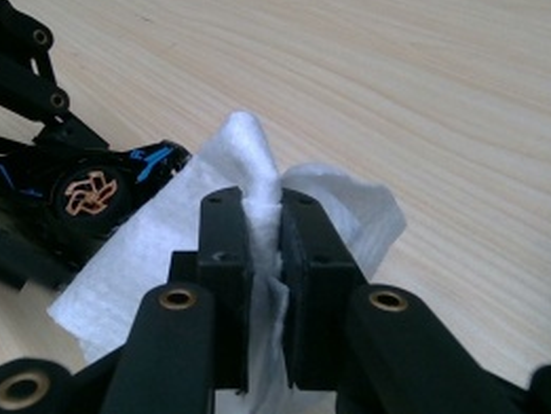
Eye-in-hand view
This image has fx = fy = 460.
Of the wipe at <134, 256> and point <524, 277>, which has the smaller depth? the wipe at <134, 256>
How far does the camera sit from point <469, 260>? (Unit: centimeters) 19 centimeters
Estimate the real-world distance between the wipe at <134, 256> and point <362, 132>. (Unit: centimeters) 17 centimeters
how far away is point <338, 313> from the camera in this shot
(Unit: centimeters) 8 centimeters
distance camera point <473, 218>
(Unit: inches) 8 inches
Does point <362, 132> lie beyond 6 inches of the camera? yes
